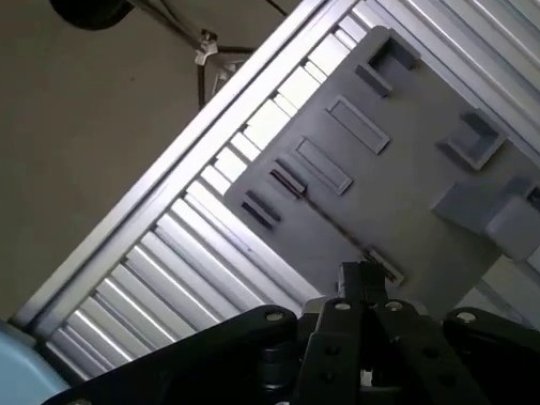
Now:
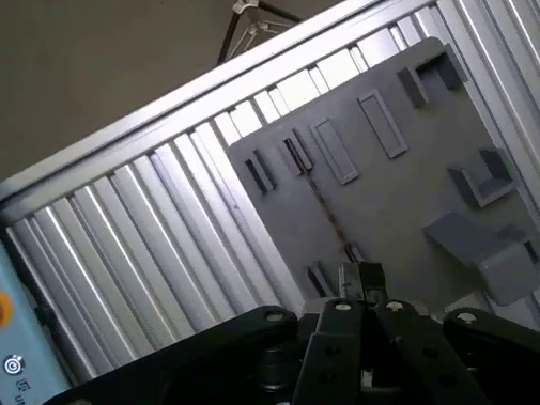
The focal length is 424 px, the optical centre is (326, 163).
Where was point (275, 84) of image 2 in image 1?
[246, 123]
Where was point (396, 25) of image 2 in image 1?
[338, 27]
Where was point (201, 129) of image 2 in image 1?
[192, 189]
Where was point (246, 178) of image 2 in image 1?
[248, 220]
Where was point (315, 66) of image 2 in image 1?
[277, 93]
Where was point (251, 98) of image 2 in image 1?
[228, 144]
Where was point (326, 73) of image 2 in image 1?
[289, 95]
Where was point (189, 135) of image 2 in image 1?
[183, 198]
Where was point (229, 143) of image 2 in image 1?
[222, 193]
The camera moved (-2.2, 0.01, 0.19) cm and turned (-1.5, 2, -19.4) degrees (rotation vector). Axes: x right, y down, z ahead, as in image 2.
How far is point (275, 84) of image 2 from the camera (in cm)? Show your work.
In image 1: (246, 123)
Lens distortion: small
Without the rotation = (246, 123) rotated by (1.5, -2, 19.4) degrees = (250, 85)
Parallax in x = 250 − 275 = -25 px
Pixels from centre = 250 − 326 = -76 px
Depth = (focal length × move right − pixels from centre × move ahead) ÷ parallax = (424 × (-2.2) − (-76) × 0.19) ÷ (-25) = (-932.8 − (-14.44)) ÷ (-25) = -918.36 ÷ (-25) = 36.7 cm
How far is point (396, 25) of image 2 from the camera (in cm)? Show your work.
In image 1: (338, 27)
Lens distortion: small
Without the rotation = (338, 27) rotated by (1.5, -2, 19.4) degrees = (370, 25)
Parallax in x = 370 − 396 = -26 px
Pixels from centre = 370 − 326 = 44 px
Depth = (focal length × move right − pixels from centre × move ahead) ÷ parallax = (424 × (-2.2) − 44 × 0.19) ÷ (-26) = (-932.8 − 8.36) ÷ (-26) = -941.16 ÷ (-26) = 36.2 cm
